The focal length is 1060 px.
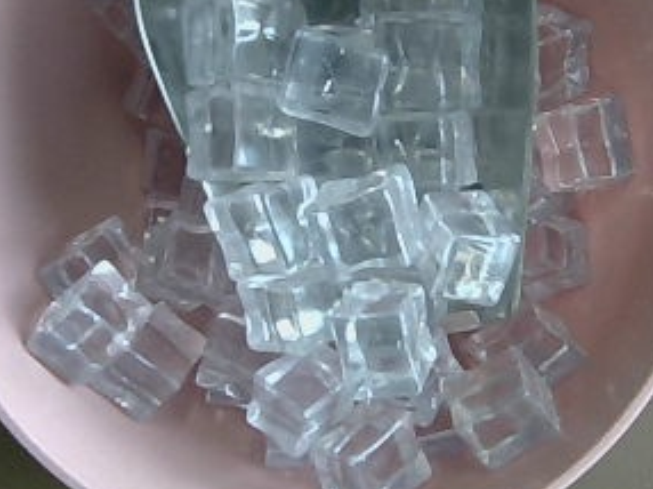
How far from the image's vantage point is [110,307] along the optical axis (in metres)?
0.29

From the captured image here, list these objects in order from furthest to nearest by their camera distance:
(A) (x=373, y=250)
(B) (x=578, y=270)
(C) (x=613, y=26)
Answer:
(B) (x=578, y=270), (C) (x=613, y=26), (A) (x=373, y=250)

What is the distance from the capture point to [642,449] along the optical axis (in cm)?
35.5

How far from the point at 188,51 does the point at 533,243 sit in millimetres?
114

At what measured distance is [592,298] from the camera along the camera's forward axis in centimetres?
30.3

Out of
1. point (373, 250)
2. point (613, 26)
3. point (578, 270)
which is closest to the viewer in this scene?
point (373, 250)

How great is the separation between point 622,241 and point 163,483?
144 mm

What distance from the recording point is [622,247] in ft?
0.98

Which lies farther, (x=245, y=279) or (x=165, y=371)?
(x=165, y=371)

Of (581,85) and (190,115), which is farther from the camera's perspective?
(581,85)

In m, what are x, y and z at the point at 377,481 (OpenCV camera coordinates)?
(0.014, 0.062, 0.278)

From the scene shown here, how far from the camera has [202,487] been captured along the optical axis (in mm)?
288

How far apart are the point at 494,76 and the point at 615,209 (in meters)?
0.07

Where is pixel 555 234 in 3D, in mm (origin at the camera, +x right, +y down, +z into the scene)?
(68, -3, 308)

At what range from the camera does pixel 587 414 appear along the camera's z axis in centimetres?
27.1

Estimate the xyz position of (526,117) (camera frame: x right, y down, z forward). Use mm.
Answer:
(49, -31, 255)

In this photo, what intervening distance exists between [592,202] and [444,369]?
0.231ft

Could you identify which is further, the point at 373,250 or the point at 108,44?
the point at 108,44

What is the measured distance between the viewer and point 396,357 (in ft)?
0.88

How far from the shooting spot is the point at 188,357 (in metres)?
0.30

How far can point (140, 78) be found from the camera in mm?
327

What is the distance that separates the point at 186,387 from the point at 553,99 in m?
0.14

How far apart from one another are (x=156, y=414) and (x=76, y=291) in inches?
1.78
